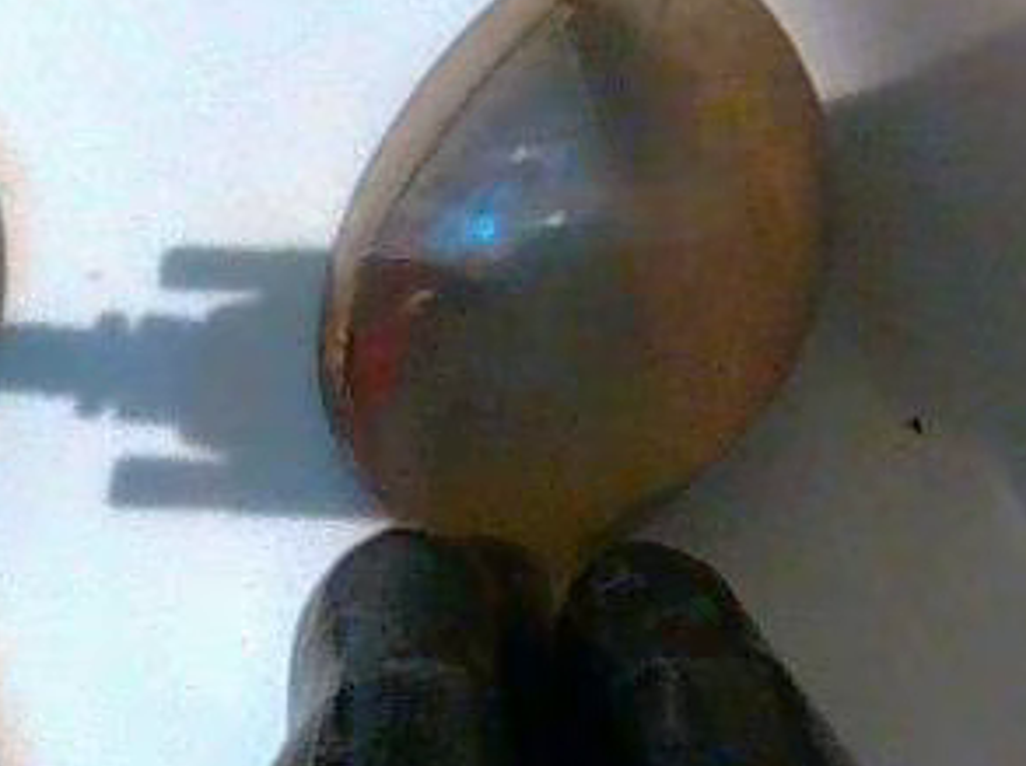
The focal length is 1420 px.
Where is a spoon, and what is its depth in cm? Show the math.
Location: (569, 306)
Opposite edges: (363, 471), (791, 43)
Apparent size = √((791 - 363)² + (471 - 43)²) = 605 px
Actual size ≈ 4.6 cm
Distance = focal length × actual size / apparent size = 1420 × 4.6 / 605 = 10.8 cm
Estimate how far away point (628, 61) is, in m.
0.11
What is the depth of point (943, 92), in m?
0.11
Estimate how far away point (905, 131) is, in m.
0.11
